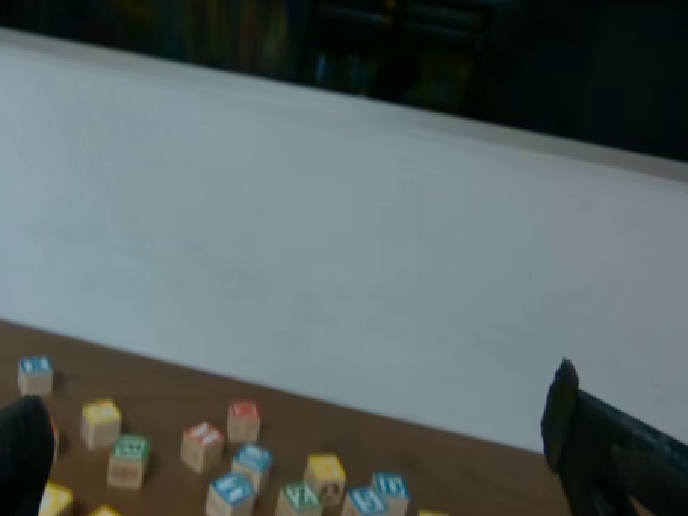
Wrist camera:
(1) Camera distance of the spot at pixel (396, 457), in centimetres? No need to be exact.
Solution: Approximately 57 centimetres
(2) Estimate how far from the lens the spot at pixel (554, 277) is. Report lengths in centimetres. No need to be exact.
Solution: Approximately 60 centimetres
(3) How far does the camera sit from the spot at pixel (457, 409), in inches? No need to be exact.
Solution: Approximately 25 inches
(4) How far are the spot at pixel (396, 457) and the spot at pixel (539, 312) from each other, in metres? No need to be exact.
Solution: Approximately 0.24 metres
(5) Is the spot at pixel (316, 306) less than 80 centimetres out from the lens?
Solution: Yes
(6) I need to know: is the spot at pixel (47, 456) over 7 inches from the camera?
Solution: No
